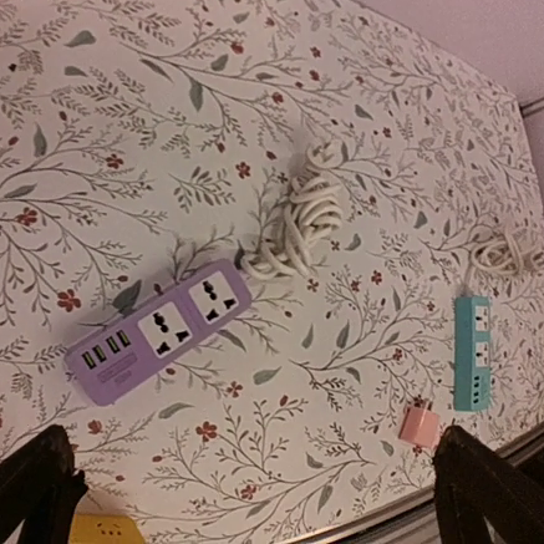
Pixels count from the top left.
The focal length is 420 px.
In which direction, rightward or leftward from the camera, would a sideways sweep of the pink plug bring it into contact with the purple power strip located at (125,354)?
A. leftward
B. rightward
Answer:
A
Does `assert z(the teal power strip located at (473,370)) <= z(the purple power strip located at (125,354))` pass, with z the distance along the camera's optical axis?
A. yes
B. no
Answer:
B
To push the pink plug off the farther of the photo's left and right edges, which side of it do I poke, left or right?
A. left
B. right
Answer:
B
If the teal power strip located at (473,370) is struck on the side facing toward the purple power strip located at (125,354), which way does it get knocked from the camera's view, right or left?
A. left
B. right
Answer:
B
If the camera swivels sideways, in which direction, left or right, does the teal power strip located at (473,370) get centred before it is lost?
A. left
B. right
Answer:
B
